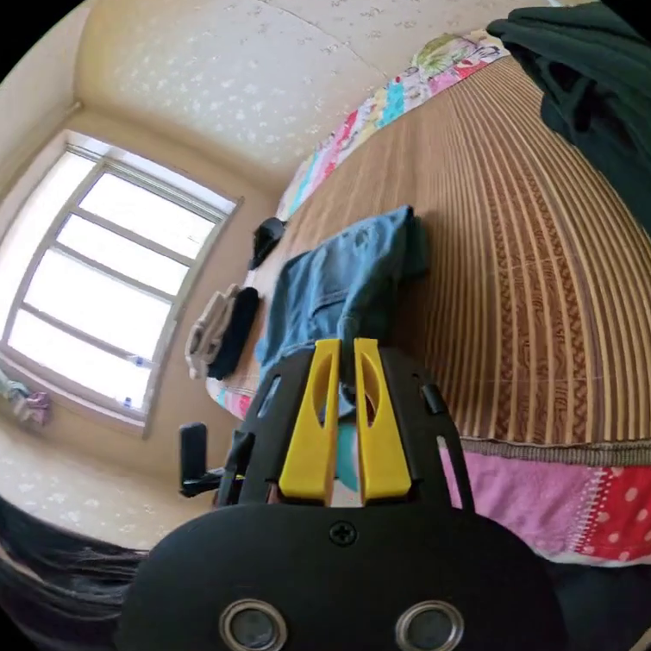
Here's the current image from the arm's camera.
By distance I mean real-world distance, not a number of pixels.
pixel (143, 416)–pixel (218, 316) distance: 107 cm
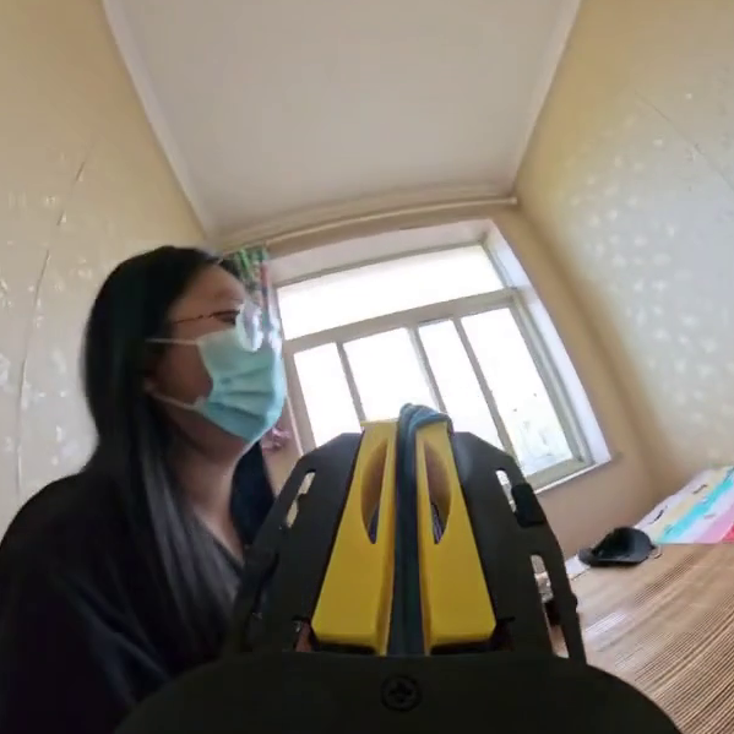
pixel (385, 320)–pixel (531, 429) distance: 117 cm
